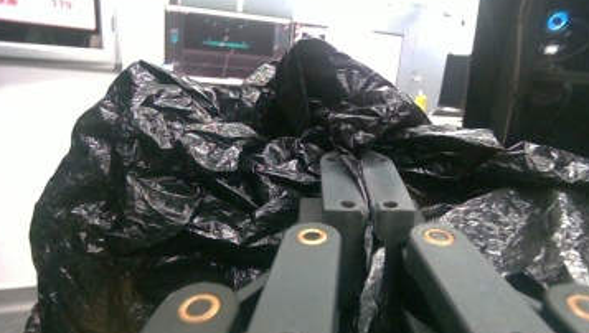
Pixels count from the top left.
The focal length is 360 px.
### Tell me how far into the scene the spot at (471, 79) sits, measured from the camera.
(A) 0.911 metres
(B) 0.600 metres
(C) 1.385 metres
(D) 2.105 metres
C

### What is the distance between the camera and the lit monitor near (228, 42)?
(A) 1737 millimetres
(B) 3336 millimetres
A

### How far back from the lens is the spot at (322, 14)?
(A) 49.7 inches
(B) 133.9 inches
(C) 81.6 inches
C

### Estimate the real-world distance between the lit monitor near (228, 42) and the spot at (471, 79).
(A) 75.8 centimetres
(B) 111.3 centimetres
B

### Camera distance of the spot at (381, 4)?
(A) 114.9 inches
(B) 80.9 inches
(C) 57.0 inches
B

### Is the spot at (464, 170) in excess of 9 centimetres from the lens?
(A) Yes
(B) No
A

